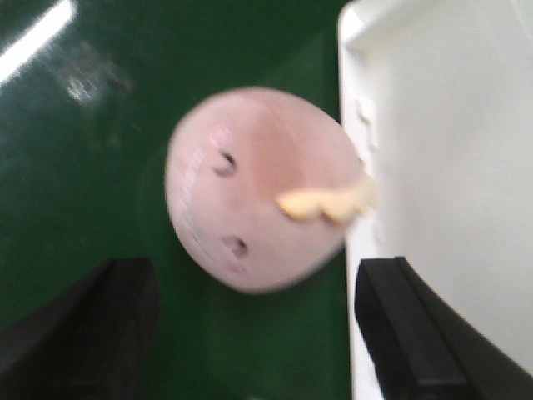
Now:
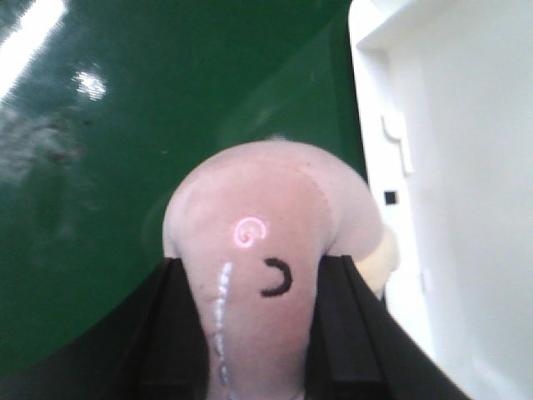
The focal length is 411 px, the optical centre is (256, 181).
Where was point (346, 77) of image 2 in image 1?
[333, 68]
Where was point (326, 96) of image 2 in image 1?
[315, 79]
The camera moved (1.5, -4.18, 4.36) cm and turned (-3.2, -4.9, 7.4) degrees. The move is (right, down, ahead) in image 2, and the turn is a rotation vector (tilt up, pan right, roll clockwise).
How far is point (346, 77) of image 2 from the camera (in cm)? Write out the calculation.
Same point in image 1: (333, 68)
Lens distortion: small
Without the rotation = (333, 68) rotated by (3.2, 4.9, -7.4) degrees = (354, 29)
Parallax in y = 29 − 77 = -48 px
Pixels from centre = 29 − 181 = -152 px
Depth = (focal length × move down − pixels from centre × move ahead) ÷ parallax = (411 × (-4.18) − (-152) × 4.36) ÷ (-48) = (-1717.98 − (-662.72)) ÷ (-48) = -1055.26 ÷ (-48) = 22.0 cm
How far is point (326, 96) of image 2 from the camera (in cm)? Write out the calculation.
Same point in image 1: (315, 79)
Lens distortion: small
Without the rotation = (315, 79) rotated by (3.2, 4.9, -7.4) degrees = (337, 43)
Parallax in y = 43 − 96 = -53 px
Pixels from centre = 43 − 181 = -138 px
Depth = (focal length × move down − pixels from centre × move ahead) ÷ parallax = (411 × (-4.18) − (-138) × 4.36) ÷ (-53) = (-1717.98 − (-601.68)) ÷ (-53) = -1116.3 ÷ (-53) = 21.1 cm
